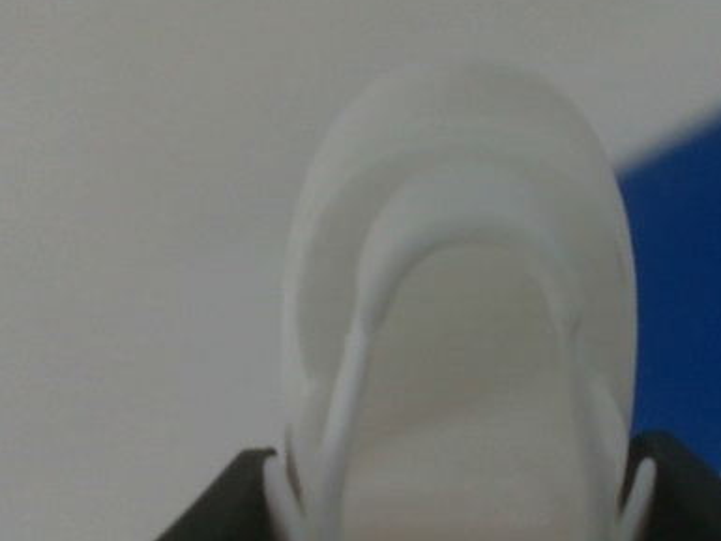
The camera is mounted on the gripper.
For my depth test, please say which of the shoe seen at (463,334) and the spot at pixel (485,459) is the farther object. Answer in a sentence. Answer: The farther one is the shoe seen at (463,334).
From the viewpoint of this shot, is the spot at pixel (147,394) under 4.6 inches away? Return a boolean. Answer: False
Report the depth value at the spot at pixel (182,444). Use inches. Tell me briefly. Answer: Approximately 10.0 inches.
What's the camera depth reading for the spot at pixel (697,472) in inches? Tell me briefly. Answer: About 3.9 inches.
